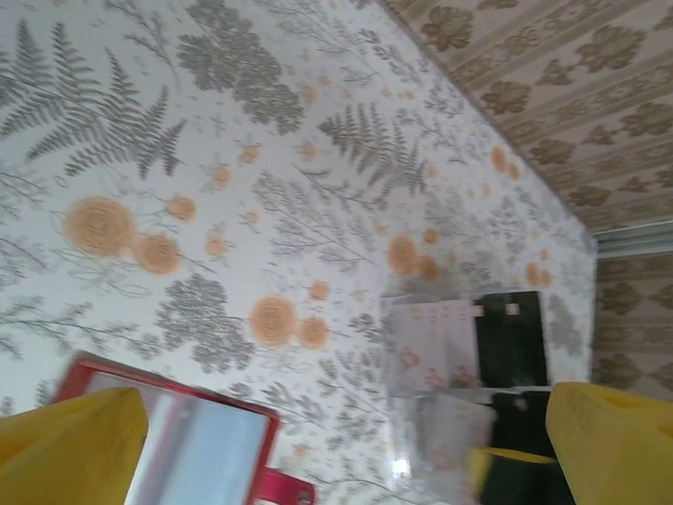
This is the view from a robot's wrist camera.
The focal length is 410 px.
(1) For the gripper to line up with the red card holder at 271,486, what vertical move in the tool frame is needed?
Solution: 23.5 cm down.
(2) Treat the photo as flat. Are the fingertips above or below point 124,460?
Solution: Above.
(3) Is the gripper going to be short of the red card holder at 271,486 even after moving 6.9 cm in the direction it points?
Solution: Yes.
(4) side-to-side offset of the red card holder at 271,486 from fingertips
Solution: 5.6 cm to the left.
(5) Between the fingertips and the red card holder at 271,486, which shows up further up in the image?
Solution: The fingertips.
